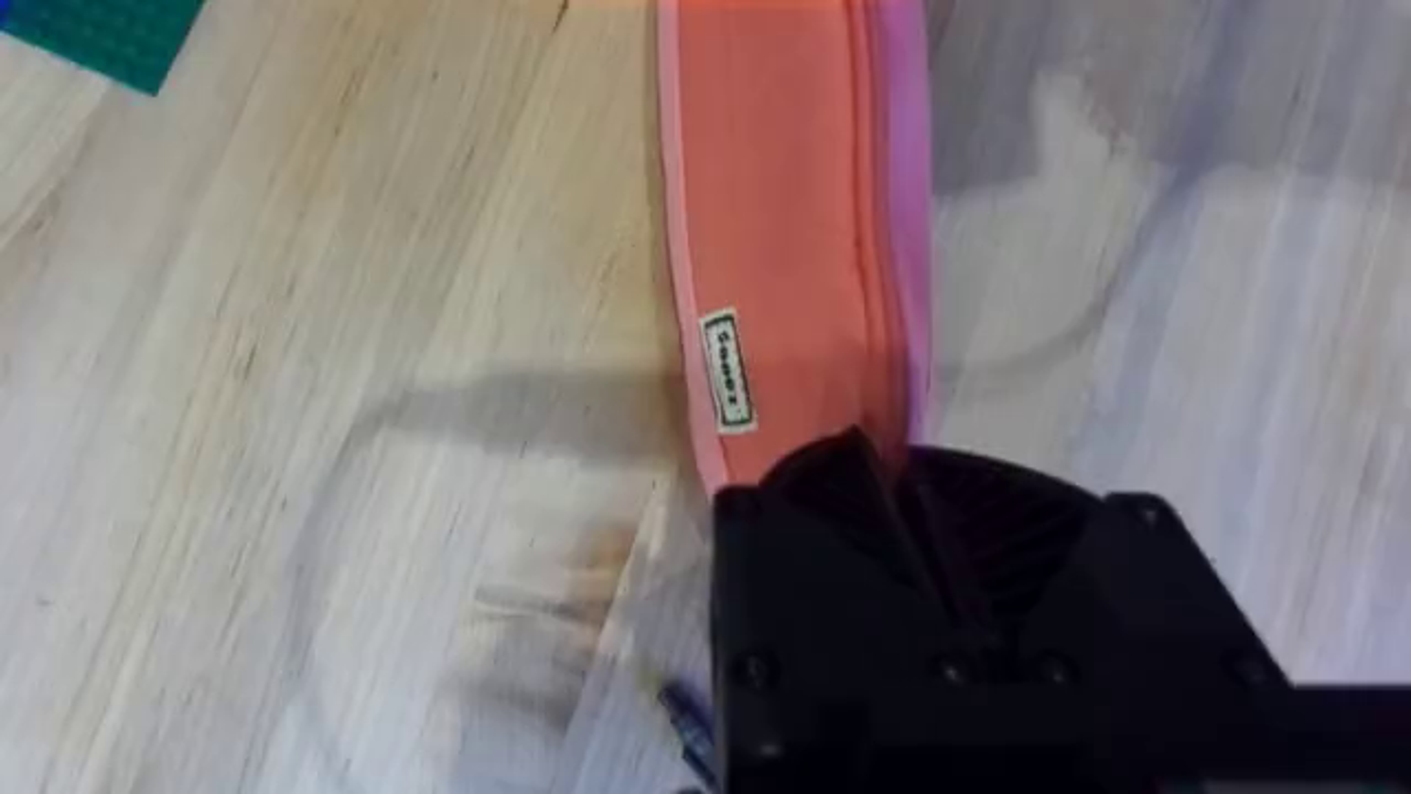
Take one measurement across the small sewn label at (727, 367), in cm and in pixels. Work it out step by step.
Real size ≈ 3.6 cm
Opposite edges: (718, 312), (738, 432)
Size in the image = √((738 - 718)² + (432 - 312)²) = 122 px
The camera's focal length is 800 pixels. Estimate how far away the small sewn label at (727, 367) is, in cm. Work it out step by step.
Distance = focal length · real size / size in the image = 800 · 3.6 / 122 = 23.6 cm
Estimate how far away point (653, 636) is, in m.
0.277
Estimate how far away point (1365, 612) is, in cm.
29.5
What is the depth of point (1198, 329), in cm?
30.0
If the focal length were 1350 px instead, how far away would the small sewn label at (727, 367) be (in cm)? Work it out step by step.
Distance = focal length · real size / size in the image = 1350 · 3.6 / 122 = 39.8 cm
